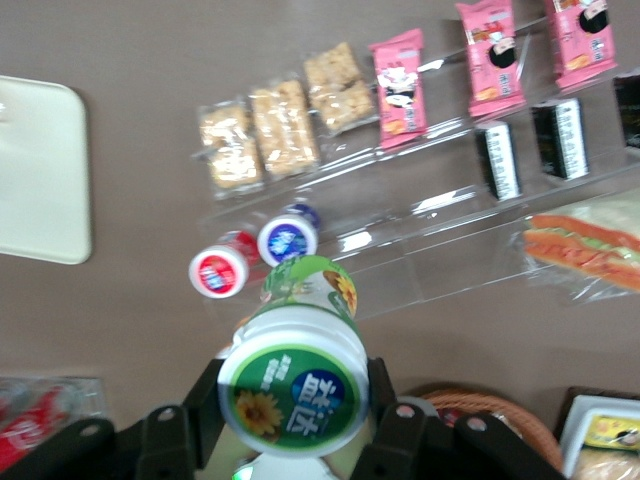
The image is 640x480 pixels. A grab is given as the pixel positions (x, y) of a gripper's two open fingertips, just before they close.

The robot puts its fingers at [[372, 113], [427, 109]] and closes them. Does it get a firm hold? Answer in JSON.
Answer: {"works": true}

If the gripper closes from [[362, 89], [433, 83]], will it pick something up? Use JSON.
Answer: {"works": true}

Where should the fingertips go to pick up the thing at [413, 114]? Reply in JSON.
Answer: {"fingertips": [[369, 99], [427, 89]]}

